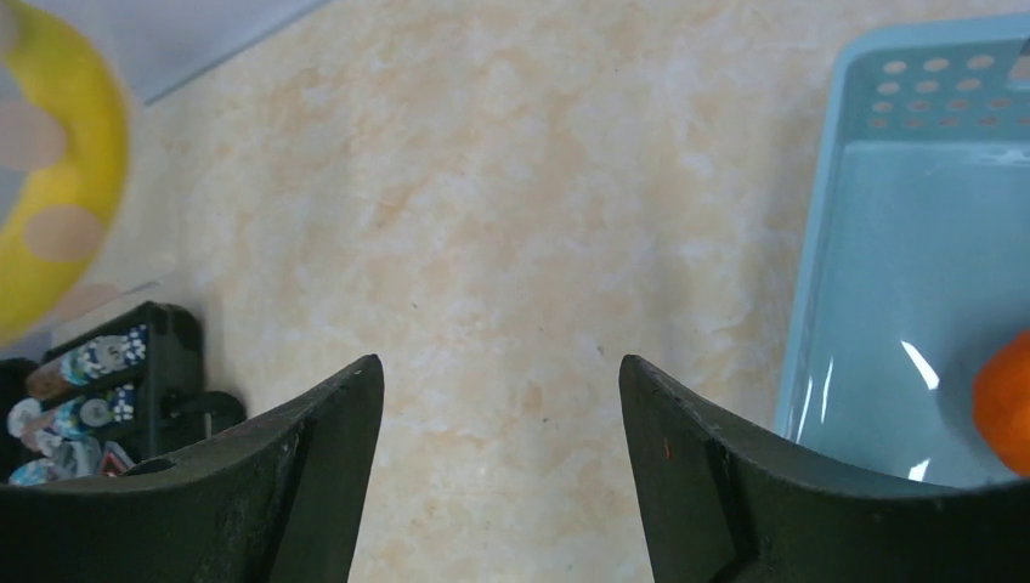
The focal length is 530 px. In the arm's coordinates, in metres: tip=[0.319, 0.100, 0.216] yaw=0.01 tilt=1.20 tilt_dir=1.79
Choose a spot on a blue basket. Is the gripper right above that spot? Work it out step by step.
Blue basket: at (914, 278)
Spot straight below the gripper: (659, 409)
Error right in the image ≈ 0.138 m
Error up in the image ≈ 0.063 m
Image right, in the arm's axes = (cos(yaw), sin(yaw)) = (cos(0.01), sin(0.01)) = (1.000, 0.010)
Image up, in the arm's axes = (-sin(yaw), cos(yaw)) = (-0.010, 1.000)
Move = error right × image right + error up × image up = 0.138 × (1.000, 0.010) + 0.063 × (-0.010, 1.000) = (0.137, 0.064) m
New position = tip + move = (0.319, 0.100) + (0.137, 0.064) = (0.456, 0.164) m
Distance to move = √(0.137² + 0.064²) = 0.151 m
Lined up (within 0.02 m)? 0.151 ≥ 0.02, so no
